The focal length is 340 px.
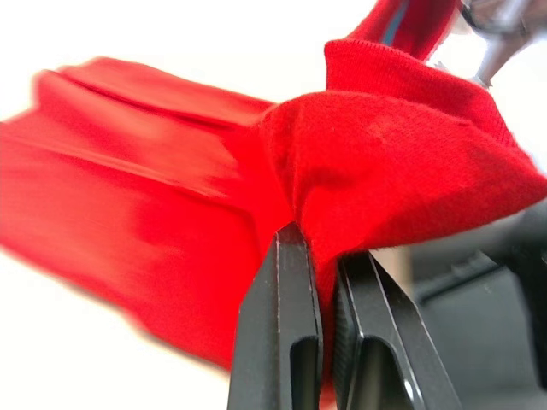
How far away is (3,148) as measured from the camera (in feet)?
0.666

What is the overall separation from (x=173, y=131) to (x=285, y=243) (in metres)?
0.187

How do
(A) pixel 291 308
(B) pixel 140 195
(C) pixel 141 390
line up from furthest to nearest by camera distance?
(B) pixel 140 195 > (C) pixel 141 390 > (A) pixel 291 308

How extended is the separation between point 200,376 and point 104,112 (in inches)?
7.27

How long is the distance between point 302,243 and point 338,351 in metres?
0.022

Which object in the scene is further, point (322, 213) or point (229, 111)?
point (229, 111)

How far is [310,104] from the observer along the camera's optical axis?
0.080 m

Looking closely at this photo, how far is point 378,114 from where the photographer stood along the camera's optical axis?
68 mm

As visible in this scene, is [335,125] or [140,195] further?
[140,195]

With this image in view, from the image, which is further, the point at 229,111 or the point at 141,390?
the point at 229,111

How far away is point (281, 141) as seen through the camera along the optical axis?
93 mm

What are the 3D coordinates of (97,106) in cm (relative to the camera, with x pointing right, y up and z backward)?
(-12.4, 6.8, -23.3)

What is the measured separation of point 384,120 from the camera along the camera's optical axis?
0.219ft

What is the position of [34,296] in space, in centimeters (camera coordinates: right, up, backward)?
(-11.7, -4.5, -16.2)

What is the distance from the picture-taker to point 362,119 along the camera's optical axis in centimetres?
6.9

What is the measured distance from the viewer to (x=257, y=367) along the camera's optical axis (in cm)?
5.5

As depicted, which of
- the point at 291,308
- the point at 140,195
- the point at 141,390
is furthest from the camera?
the point at 140,195

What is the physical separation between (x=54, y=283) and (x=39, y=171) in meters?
0.071

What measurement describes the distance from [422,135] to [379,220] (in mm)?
18

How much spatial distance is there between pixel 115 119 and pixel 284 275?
211 millimetres

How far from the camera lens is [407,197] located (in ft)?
0.197

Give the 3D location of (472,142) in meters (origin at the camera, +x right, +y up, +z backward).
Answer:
(0.036, 0.011, -0.061)

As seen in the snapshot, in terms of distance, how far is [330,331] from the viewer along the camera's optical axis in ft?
0.221
